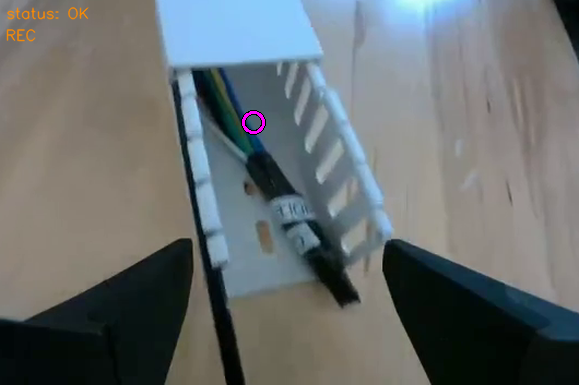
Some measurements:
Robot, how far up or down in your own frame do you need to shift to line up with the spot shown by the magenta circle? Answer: 30 millimeters up.
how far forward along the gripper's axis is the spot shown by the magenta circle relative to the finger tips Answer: ~65 millimeters.
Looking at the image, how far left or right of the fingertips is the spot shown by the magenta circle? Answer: 6 millimeters to the left.
